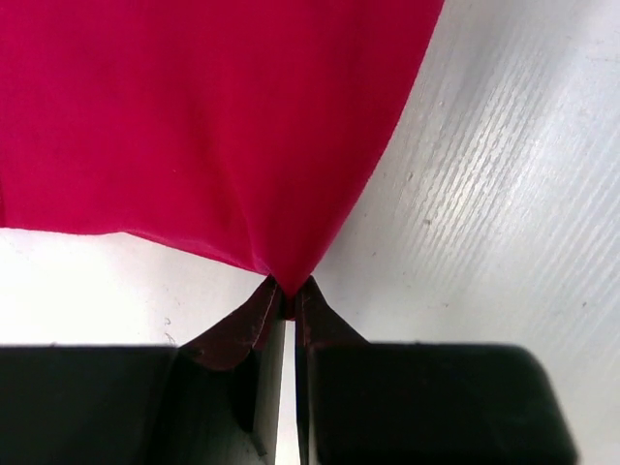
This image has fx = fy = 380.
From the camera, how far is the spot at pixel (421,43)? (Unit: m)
approx. 0.12 metres

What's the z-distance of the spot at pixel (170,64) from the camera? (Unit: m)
approx. 0.13 metres

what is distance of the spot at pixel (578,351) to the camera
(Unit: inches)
approx. 6 inches

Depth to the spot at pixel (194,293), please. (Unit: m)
approx. 0.18 metres

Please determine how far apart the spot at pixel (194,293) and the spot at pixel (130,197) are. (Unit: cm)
approx. 6 centimetres

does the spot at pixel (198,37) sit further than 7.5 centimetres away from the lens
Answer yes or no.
yes

